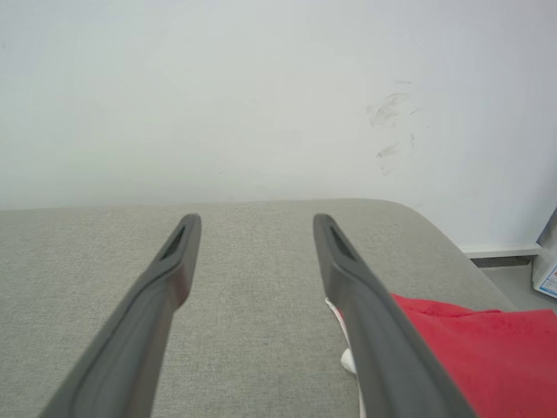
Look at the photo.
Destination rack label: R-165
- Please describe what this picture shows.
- The picture shows two dark gripper fingers above a grey surface, with red fabric at the lower right and a pale wall behind.
- Estimate the distance from the camera to the surface at (119, 97). Use mm.
- Roughly 520 mm
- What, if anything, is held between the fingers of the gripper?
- Nothing is held between them.
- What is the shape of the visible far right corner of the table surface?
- The corner is rounded.
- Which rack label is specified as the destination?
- R-165
- The surface at (488, 48) closer than 1000 mm to the lens? Answer yes or no.
- Yes
